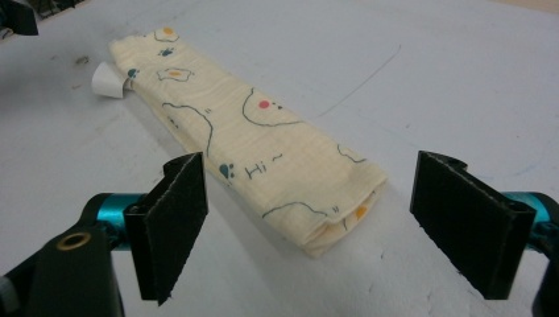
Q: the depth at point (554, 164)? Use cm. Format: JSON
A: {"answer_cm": 17}
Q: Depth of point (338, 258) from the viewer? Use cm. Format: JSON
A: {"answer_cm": 16}
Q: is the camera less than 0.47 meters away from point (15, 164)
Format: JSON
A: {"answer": true}
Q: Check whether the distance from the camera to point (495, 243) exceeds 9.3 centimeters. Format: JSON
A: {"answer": false}
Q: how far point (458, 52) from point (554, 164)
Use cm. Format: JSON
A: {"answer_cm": 12}
